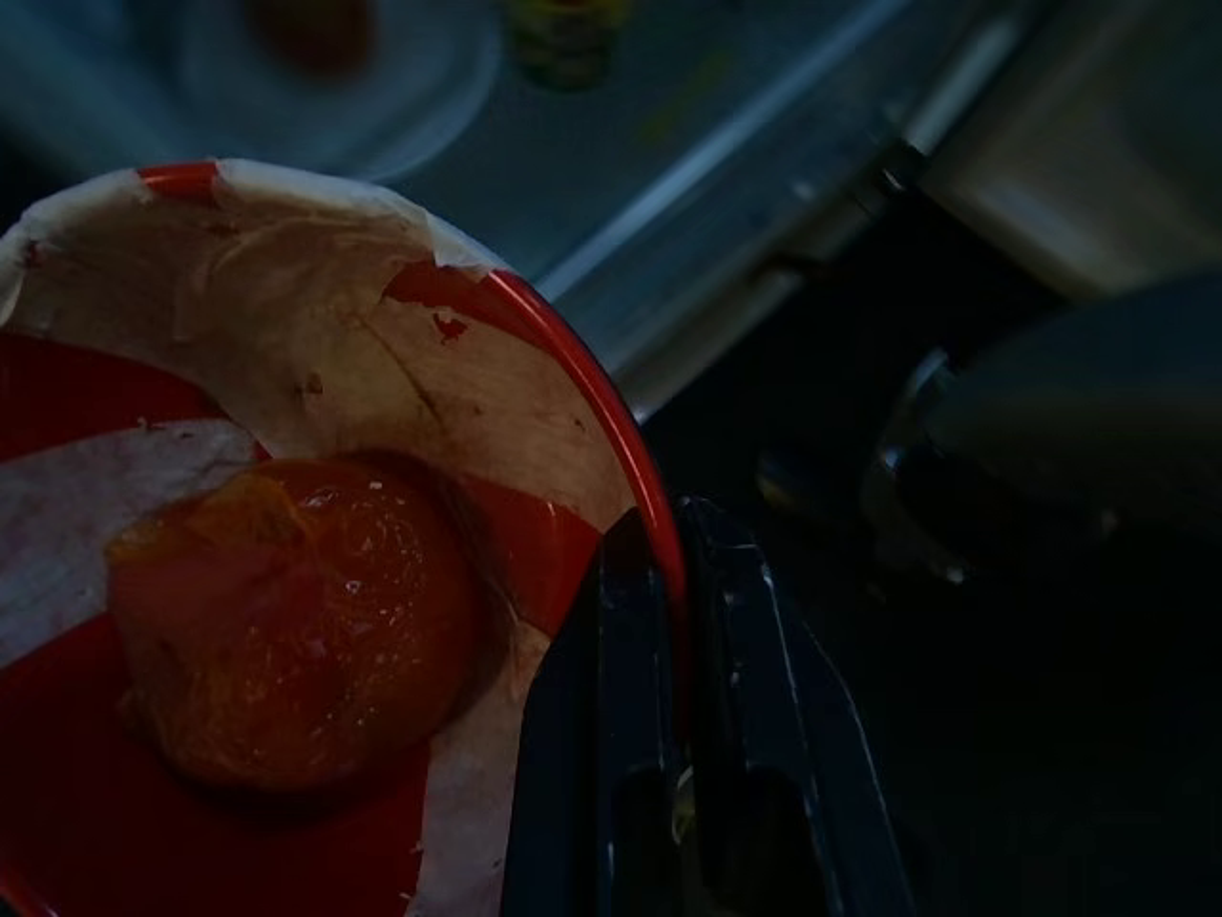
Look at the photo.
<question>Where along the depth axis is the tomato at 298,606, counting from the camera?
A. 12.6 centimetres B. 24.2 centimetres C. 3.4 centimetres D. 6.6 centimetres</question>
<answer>A</answer>
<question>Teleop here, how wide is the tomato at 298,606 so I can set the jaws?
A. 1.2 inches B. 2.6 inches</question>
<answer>B</answer>
